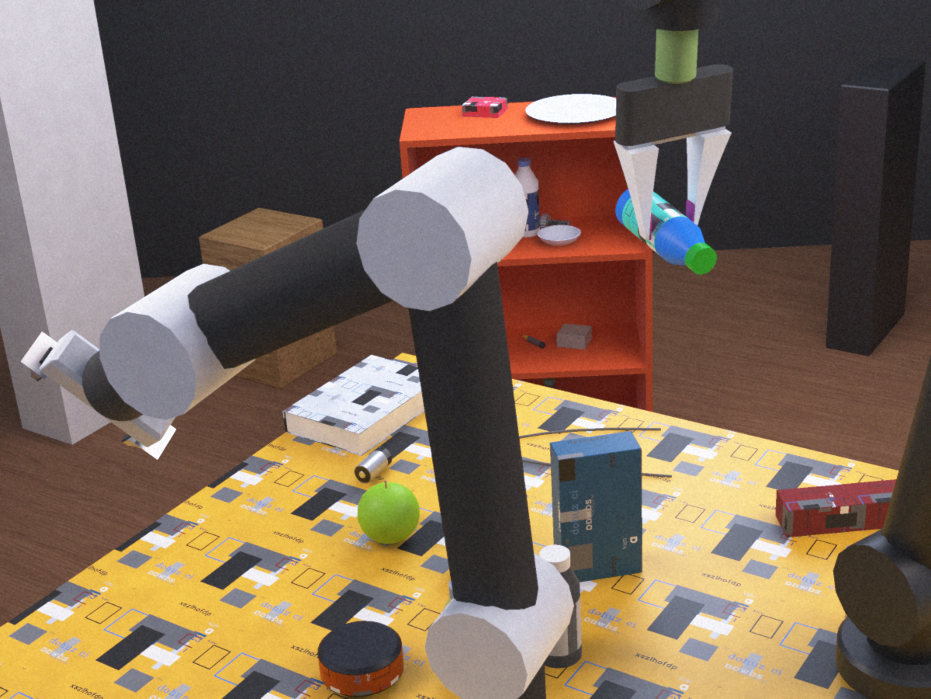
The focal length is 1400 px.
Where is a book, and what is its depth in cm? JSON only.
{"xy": [358, 406], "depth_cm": 187.2}
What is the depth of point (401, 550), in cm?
161.7
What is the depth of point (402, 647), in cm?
141.2
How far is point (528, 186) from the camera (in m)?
3.253
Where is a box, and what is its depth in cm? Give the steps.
Position in the image: (598, 504)
Edges: (595, 435), (600, 579)
Span in the image = sqrt((600 - 595)^2 + (579 - 435)^2) = 144 px
True span: about 16.5 cm
Depth = focal length * true span / span in the image = 1400 * 16.5 / 144 = 160.4 cm
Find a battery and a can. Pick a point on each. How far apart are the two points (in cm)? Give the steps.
Battery: at (372, 465), depth: about 175.1 cm
Can: at (361, 659), depth: about 138.6 cm
Difference across the image: about 16.1 cm
Depth difference = 175.1 - 138.6 = 36.5 cm
Total distance = sqrt(difference across the image^2 + depth difference^2) = sqrt(16.1^2 + 36.5^2) = 39.9 cm
